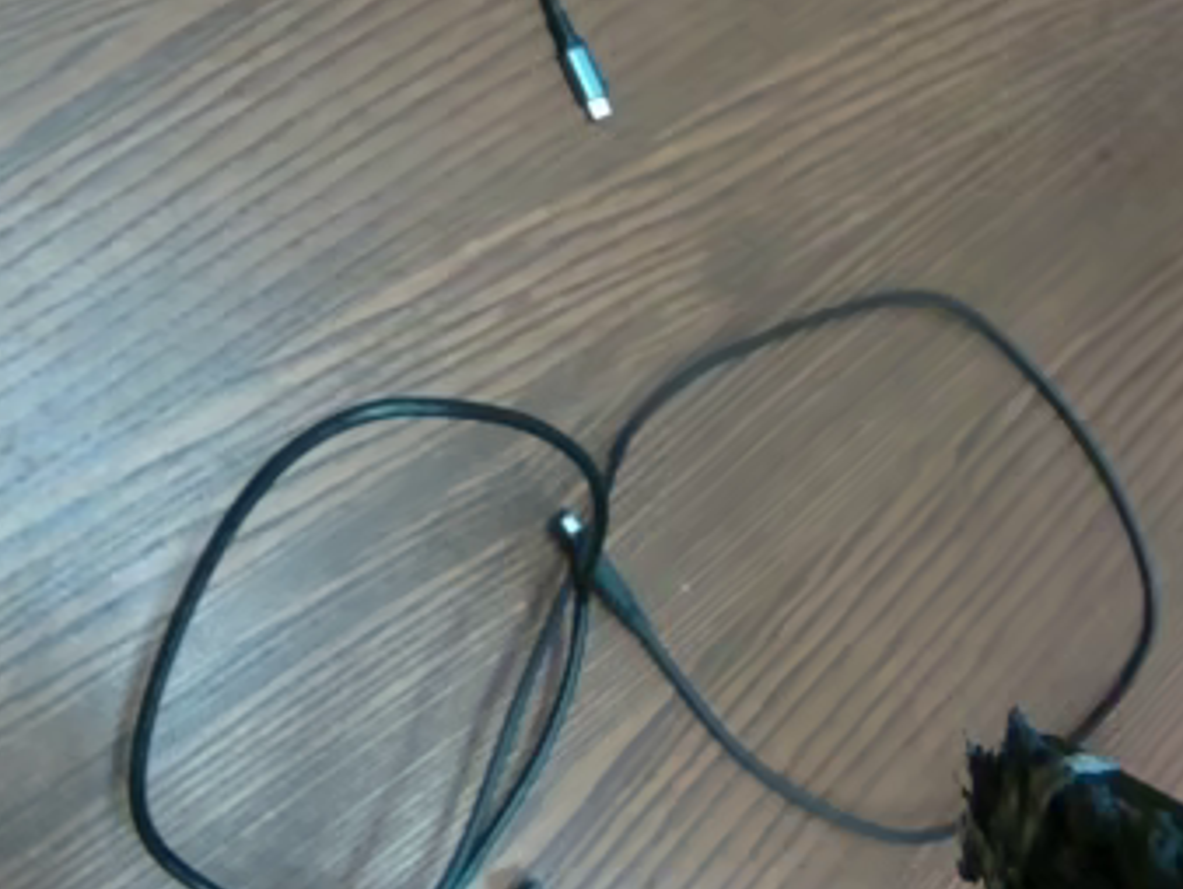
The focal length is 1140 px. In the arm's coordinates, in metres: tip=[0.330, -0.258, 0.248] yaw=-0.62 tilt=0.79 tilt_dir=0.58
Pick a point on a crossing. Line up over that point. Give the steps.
Crossing: at (579, 551)
Where the gripper would land: (141, 717)
Error right in the picture ≈ 0.139 m
Error up in the picture ≈ 0.054 m
Picture right, in the arm's axes = (cos(yaw), sin(yaw)) = (cos(-0.62), sin(-0.62)) = (0.814, -0.581)
Picture up, in the arm's axes = (-sin(yaw), cos(yaw)) = (0.581, 0.814)
Move = error right × picture right + error up × picture up = 0.139 × (0.814, -0.581) + 0.054 × (0.581, 0.814) = (0.145, -0.037) m
New position = tip + move = (0.330, -0.258) + (0.145, -0.037) = (0.475, -0.295) m
Length of the move = √(0.145² + (-0.037)²) = 0.150 m
Lined up already (within 0.02 m)? 0.150 ≥ 0.02, so no
